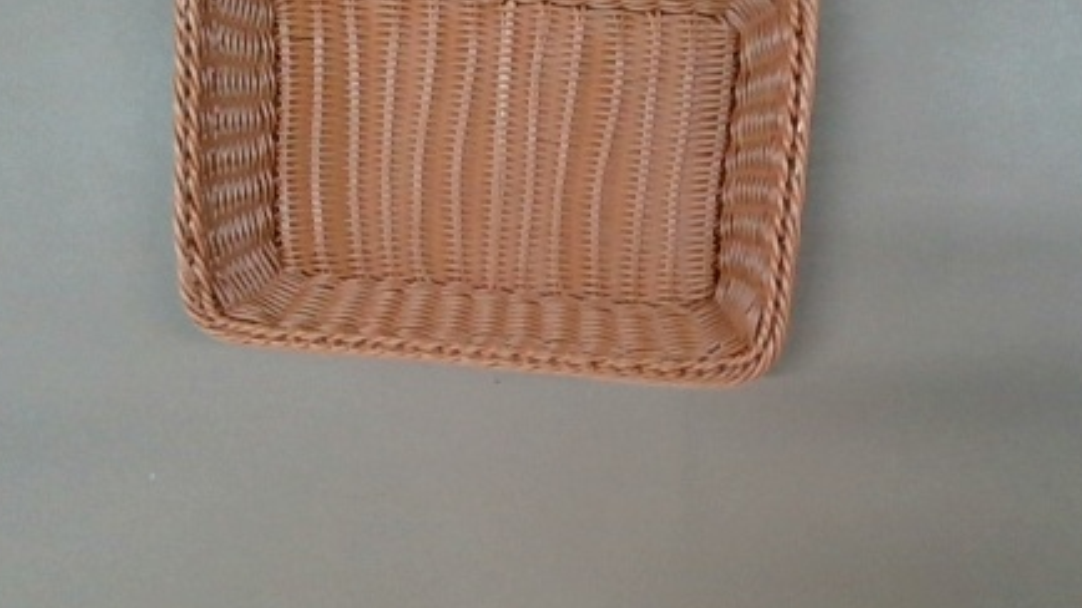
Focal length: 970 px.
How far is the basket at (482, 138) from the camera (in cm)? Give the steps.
Physical size ~ 34.7 cm
Edges: (177, 112), (803, 164)
Size in the image = sqrt((803 - 177)**2 + (164 - 112)**2) = 628 px
Distance = focal length * physical size / size in the image = 970 * 34.7 / 628 = 53.6 cm
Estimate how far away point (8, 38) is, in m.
0.585
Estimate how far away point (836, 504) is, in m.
0.622
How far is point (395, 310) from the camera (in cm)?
58.1
